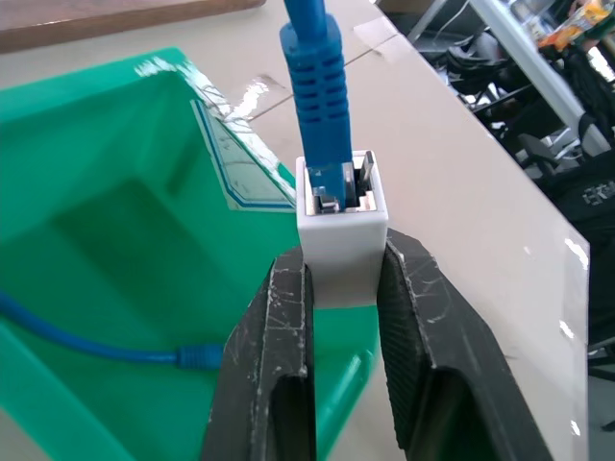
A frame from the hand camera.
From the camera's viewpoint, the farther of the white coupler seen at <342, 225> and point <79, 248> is point <79, 248>.
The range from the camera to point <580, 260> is 48.5 cm.
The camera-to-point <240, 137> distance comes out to 17.3 cm.
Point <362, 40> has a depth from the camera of 46.8 cm.
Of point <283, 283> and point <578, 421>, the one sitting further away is point <578, 421>.
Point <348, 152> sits 7.4 cm from the camera.
